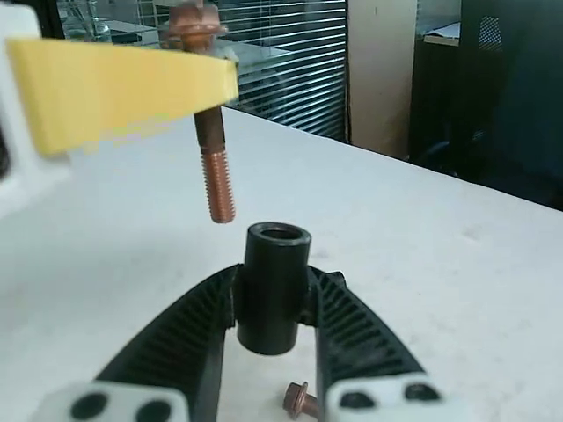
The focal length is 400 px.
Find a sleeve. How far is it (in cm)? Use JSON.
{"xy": [277, 251], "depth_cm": 11.7}
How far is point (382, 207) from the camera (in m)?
0.395
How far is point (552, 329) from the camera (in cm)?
27.1
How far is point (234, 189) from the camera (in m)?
0.426
